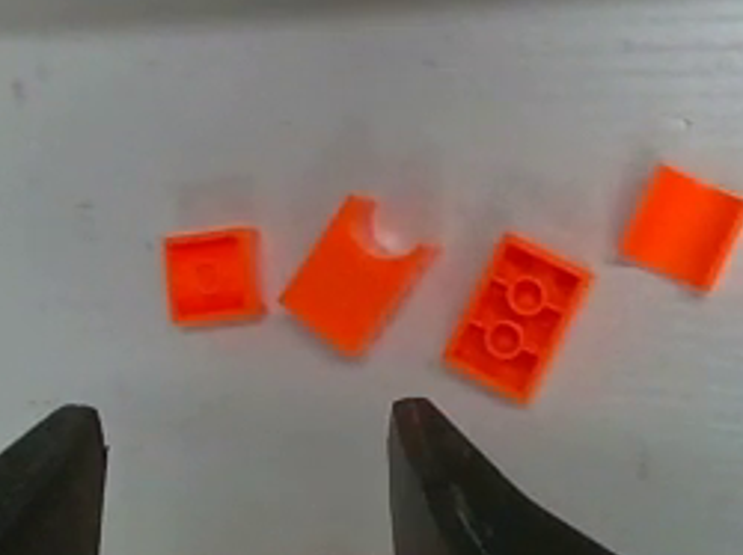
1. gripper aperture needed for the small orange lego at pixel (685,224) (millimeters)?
16 millimeters
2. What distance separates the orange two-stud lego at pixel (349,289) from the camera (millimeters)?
195 millimeters
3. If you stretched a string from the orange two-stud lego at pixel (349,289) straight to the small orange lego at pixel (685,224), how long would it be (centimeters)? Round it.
5 centimeters
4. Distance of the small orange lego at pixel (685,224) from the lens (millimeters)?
187 millimeters
